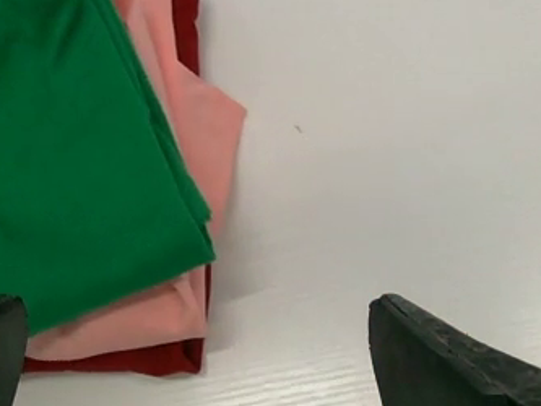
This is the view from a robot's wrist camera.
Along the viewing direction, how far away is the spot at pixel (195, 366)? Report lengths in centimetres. It's 34 cm away.
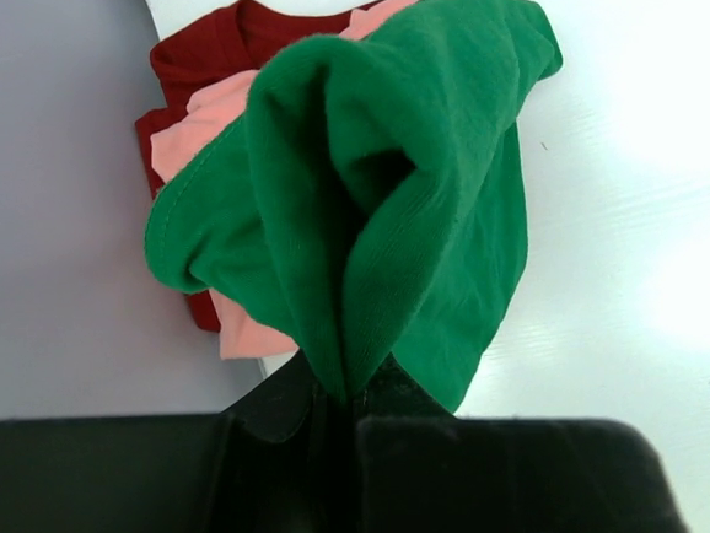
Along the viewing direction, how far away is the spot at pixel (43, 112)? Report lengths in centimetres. It's 31 cm away.
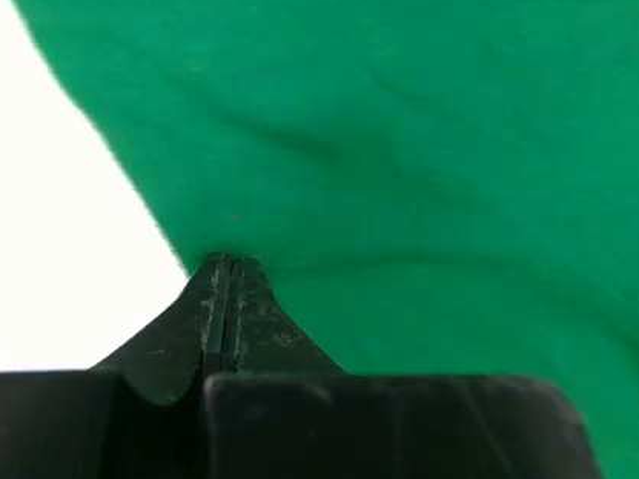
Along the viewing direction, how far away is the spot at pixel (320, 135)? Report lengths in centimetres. It's 15 cm away.
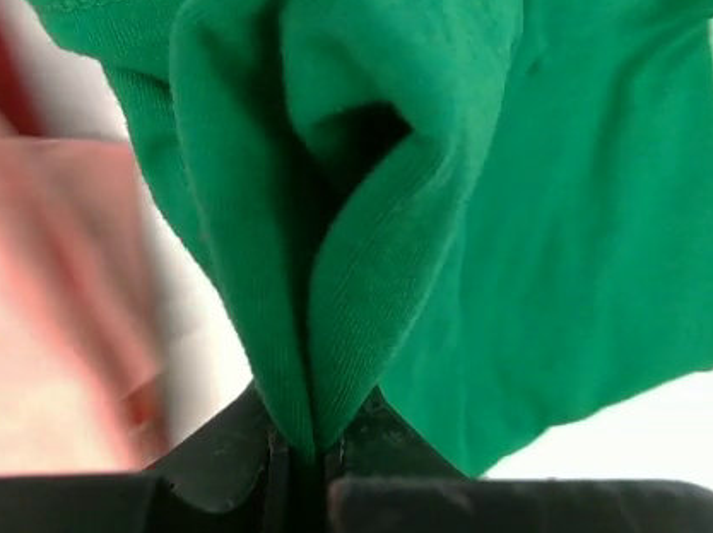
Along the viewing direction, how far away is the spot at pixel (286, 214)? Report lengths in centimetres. It's 9 cm away.
